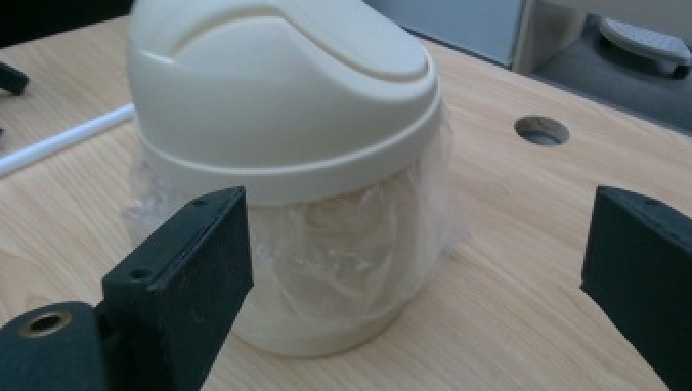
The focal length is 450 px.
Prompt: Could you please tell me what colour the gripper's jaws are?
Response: The gripper's jaws are a very dark, blackish green.

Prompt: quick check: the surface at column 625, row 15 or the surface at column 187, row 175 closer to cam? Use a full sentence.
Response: Looking at the surface at column 625, row 15 and the surface at column 187, row 175, the camera sits closer to the surface at column 187, row 175.

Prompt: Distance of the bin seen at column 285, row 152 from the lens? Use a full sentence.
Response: Seen from the camera, the bin seen at column 285, row 152 lies at a depth of 150 millimeters.

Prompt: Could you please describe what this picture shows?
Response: A cream-coloured tabletop bin with a curved lid and a clear plastic liner stands on a light wood-grain desk, with dark gripper jaws in the foreground.

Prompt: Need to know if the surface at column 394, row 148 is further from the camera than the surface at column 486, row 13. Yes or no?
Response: no

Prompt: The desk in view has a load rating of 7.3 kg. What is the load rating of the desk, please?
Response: 7.3 kg

